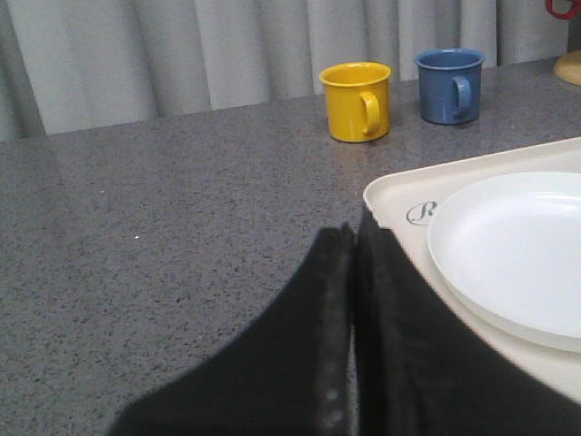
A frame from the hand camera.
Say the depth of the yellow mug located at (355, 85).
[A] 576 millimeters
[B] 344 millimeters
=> A
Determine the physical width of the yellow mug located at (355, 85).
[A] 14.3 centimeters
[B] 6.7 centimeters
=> B
